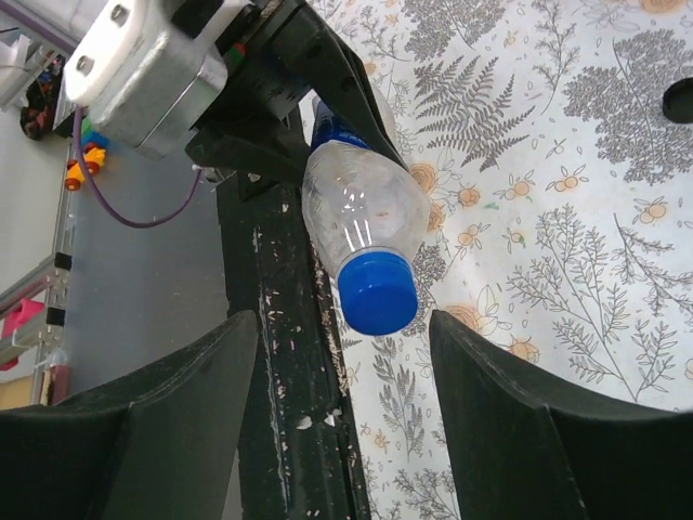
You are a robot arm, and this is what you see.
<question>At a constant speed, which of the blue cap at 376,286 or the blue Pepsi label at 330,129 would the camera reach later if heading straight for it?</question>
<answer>the blue Pepsi label</answer>
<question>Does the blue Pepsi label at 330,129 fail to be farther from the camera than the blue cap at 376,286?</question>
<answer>no</answer>
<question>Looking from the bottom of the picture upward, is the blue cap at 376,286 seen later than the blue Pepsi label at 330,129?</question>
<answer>no</answer>
